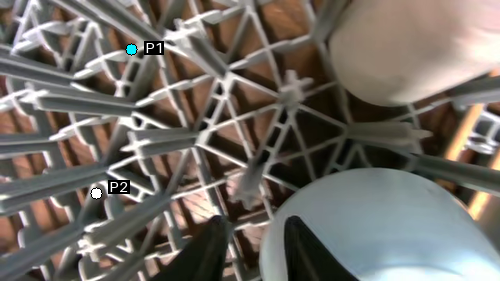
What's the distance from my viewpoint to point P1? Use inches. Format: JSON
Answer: {"result_in": 7.4}
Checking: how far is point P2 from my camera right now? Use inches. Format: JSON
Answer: {"result_in": 7.9}
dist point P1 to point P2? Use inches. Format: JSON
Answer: {"result_in": 4.6}
